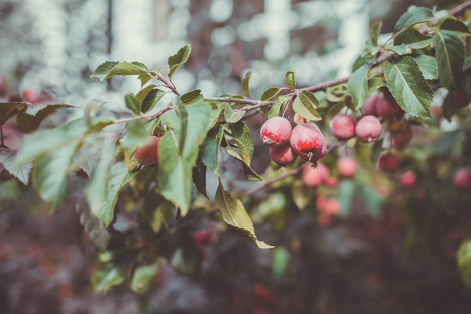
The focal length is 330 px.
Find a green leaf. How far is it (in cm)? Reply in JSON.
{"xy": [181, 151], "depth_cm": 17.9}
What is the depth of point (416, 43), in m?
0.26
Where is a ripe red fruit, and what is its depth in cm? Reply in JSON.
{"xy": [307, 140], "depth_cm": 22.8}
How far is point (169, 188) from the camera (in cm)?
17.6
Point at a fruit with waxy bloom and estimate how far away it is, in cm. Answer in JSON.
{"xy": [275, 131], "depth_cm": 22.7}
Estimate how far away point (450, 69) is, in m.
0.25
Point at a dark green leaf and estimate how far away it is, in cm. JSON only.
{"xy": [237, 215], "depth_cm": 23.8}
